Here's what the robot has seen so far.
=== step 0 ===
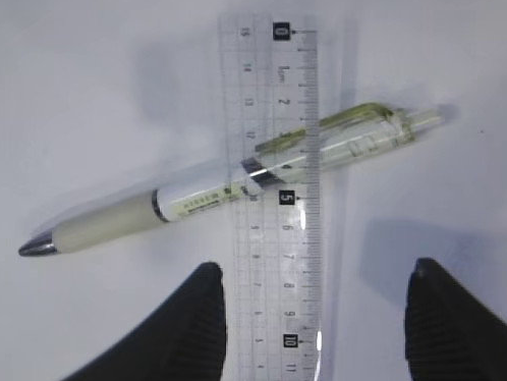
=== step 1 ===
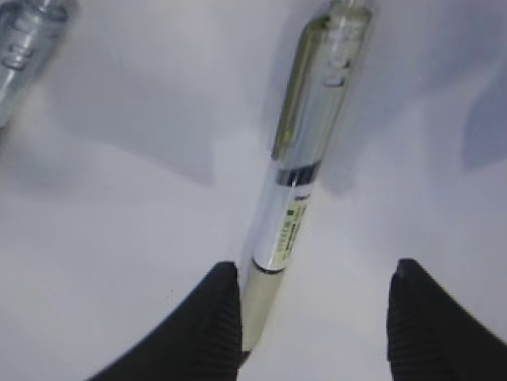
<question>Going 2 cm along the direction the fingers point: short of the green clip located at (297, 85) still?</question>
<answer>yes</answer>
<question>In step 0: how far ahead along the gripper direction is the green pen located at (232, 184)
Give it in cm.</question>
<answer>~4 cm</answer>
